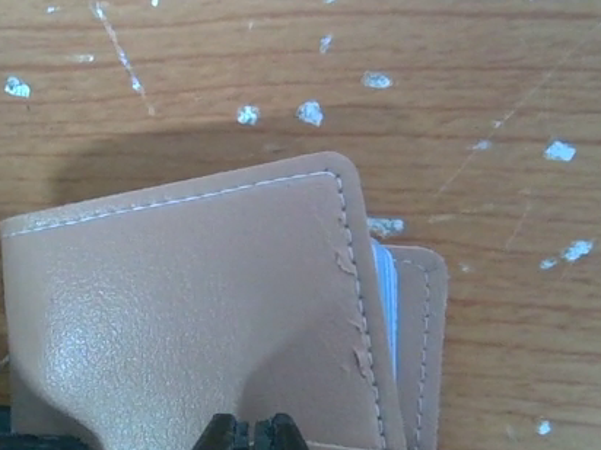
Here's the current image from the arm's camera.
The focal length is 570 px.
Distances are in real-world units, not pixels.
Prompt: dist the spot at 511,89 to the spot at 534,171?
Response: About 1.5 cm.

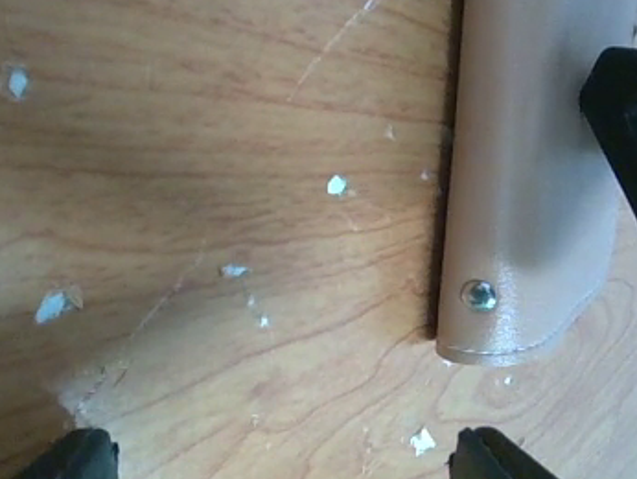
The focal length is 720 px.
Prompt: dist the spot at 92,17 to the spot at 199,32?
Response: About 1.7 cm.

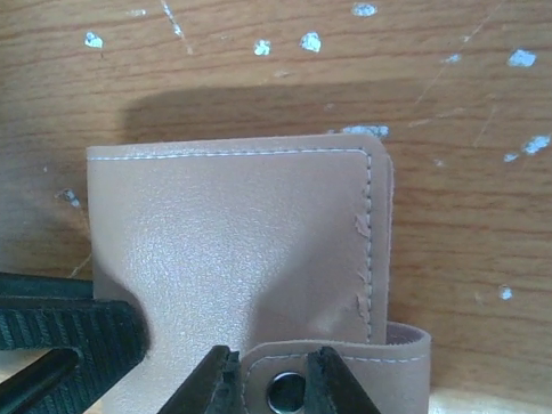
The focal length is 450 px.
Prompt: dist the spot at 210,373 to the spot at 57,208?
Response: About 9.1 cm.

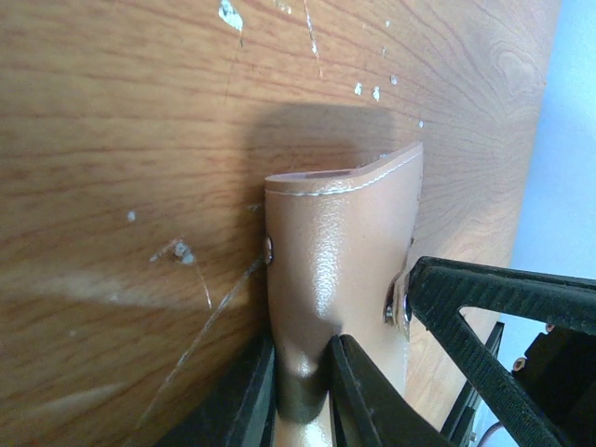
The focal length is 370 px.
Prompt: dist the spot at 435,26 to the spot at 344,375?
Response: About 14.4 cm.

